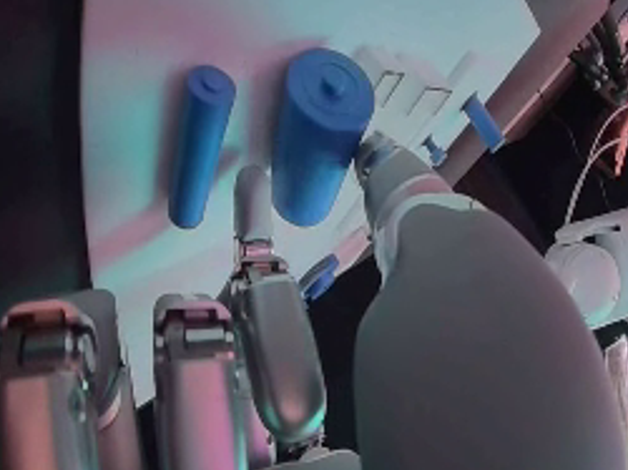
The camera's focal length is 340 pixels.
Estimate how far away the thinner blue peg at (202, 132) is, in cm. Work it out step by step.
Real size ≈ 4.6 cm
Endpoints: (186, 228), (213, 67)
Apparent size = √((213 − 186)² + (228 − 67)²) = 163 px
Depth = focal length × real size / apparent size = 340 × 4.6 / 163 = 9.6 cm
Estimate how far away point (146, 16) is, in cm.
6.8
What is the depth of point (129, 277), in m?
0.142
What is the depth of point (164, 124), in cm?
9.8
